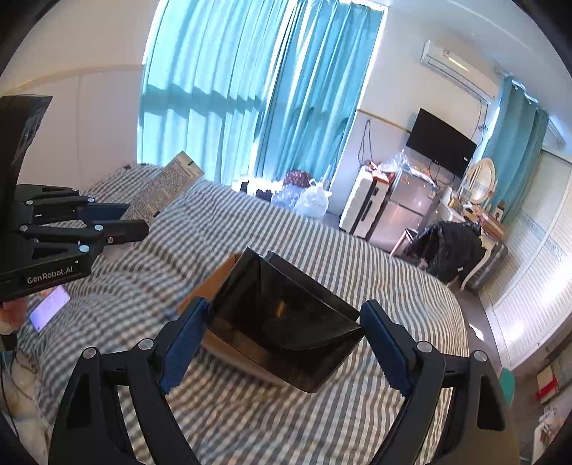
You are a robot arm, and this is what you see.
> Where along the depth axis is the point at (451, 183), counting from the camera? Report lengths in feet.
It's about 5.9 ft away.
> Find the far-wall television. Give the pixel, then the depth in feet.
(442, 143), 5.2 ft
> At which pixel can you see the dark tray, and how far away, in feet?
(286, 315), 0.3 ft
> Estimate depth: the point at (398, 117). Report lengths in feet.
Roughly 5.6 ft from the viewpoint.
